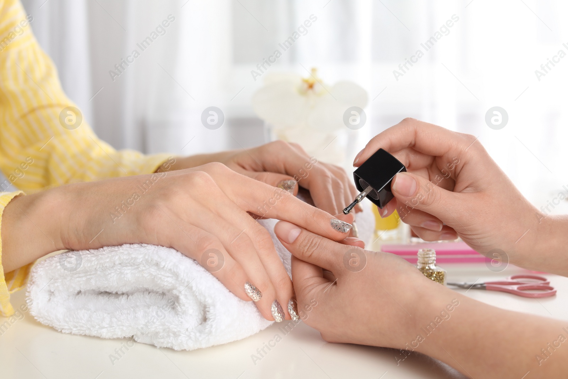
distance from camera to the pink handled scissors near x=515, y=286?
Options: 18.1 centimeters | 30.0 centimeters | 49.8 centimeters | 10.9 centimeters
49.8 centimeters
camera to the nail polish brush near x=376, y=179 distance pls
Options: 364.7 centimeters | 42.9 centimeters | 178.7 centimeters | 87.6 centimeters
42.9 centimeters
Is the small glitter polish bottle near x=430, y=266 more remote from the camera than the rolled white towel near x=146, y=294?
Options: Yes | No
Yes
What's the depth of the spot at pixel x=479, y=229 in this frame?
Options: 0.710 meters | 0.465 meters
0.465 meters
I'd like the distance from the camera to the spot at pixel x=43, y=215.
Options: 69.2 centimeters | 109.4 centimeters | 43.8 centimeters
43.8 centimeters
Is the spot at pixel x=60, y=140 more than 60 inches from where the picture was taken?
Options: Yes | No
No
